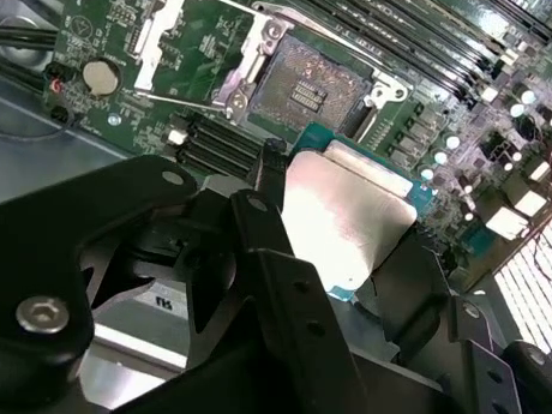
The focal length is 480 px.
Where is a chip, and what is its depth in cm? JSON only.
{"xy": [304, 88], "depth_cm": 28.3}
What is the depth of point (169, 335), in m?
0.22
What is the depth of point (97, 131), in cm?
30.4
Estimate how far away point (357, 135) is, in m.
0.30
